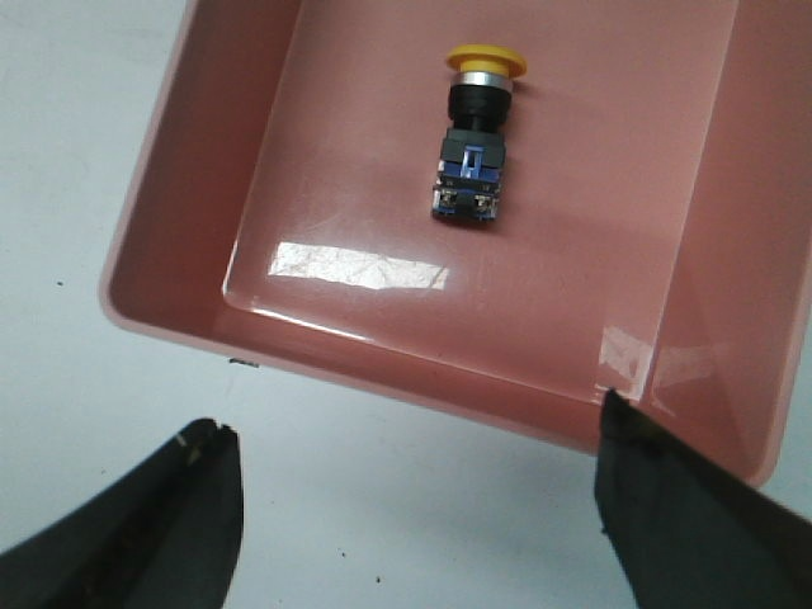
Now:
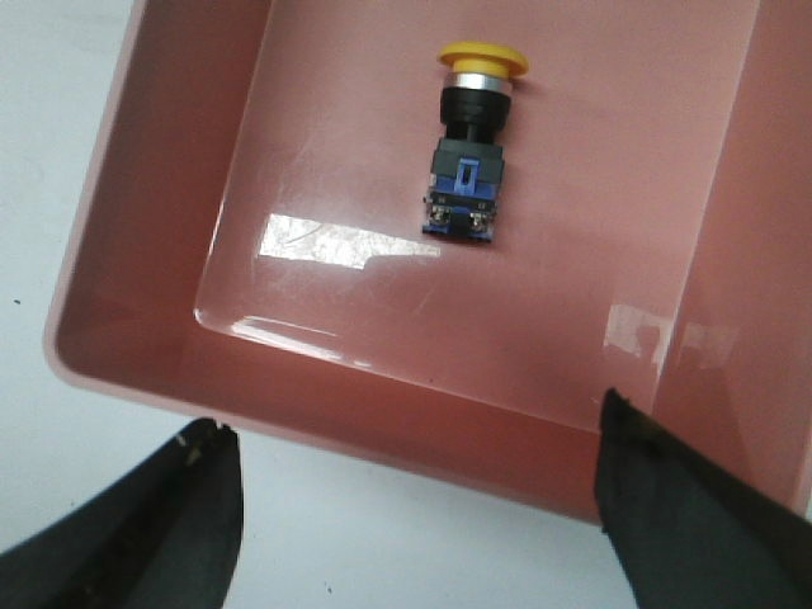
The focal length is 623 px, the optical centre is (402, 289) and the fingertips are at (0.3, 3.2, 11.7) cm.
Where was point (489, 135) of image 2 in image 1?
[492, 126]
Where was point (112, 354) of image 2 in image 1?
[156, 310]
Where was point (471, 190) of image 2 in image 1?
[476, 174]
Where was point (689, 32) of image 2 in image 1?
[672, 39]
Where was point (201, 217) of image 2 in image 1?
[231, 204]
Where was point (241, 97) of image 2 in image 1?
[269, 97]
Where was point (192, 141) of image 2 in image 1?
[227, 131]
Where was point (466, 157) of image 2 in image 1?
[471, 145]
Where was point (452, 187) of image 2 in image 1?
[459, 171]
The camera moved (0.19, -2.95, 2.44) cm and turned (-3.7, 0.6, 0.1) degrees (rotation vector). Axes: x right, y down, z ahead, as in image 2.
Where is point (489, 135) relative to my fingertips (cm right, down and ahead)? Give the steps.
Match in image 1: (492, 126)
Lens distortion: small
Corrected for the turn = (492, 126) rotated by (3.7, -0.6, -0.1) degrees = (487, 82)
Shift in y = 82 − 135 = -53 px
Pixels from centre = 82 − 289 = -207 px
Depth = (focal length × move down − pixels from centre × move ahead) ÷ shift = (623 × (-2.95) − (-207) × 2.44) ÷ (-53) = (-1837.85 − (-505.08)) ÷ (-53) = -1332.77 ÷ (-53) = 25.1 cm
Right of the camera = (x − centre x) × depth ÷ focal length = (489 − 402) × 25.1 ÷ 623 = 3.5 cm
Down from the camera = (y − centre y) × depth ÷ focal length = (135 − 289) × 25.1 ÷ 623 = -6.2 cm
Offset = (right, down, depth) − fingertips = (3.5, -6.2, 25.1) − (0.3, 3.2, 11.7) = (3.2, -9.4, 13.4) cm
Between the fingers? no
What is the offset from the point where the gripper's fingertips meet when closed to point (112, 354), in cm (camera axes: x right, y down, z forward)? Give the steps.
Match in image 1: (156, 310)
Lens distortion: small
Corrected for the turn = (156, 310) rotated by (3.7, -0.6, -0.1) degrees = (148, 270)
Shift in y = 270 − 354 = -84 px
Pixels from centre = 270 − 289 = -19 px
Depth = (focal length × move down − pixels from centre × move ahead) ÷ shift = (623 × (-2.95) − (-19) × 2.44) ÷ (-84) = (-1837.85 − (-46.36)) ÷ (-84) = -1791.49 ÷ (-84) = 21.3 cm
Right of the camera = (x − centre x) × depth ÷ focal length = (112 − 402) × 21.3 ÷ 623 = -9.9 cm
Down from the camera = (y − centre y) × depth ÷ focal length = (354 − 289) × 21.3 ÷ 623 = 2.2 cm
Offset = (right, down, depth) − fingertips = (-9.9, 2.2, 21.3) − (0.3, 3.2, 11.7) = (-10.2, -1.0, 9.6) cm
Between the fingers? no
